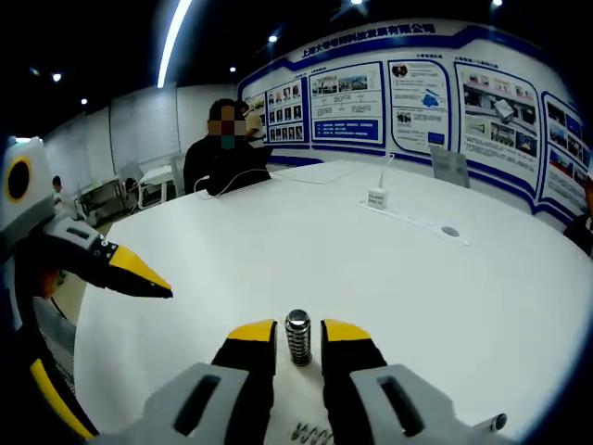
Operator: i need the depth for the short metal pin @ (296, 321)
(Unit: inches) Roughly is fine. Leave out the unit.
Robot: 4
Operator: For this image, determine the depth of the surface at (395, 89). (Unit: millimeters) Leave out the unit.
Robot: 1504
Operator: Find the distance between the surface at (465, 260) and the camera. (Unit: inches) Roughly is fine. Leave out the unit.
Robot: 8
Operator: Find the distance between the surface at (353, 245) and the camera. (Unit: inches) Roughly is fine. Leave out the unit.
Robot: 11
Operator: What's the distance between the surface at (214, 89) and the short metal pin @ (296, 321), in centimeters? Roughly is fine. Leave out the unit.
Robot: 515
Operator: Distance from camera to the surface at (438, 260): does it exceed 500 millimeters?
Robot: No
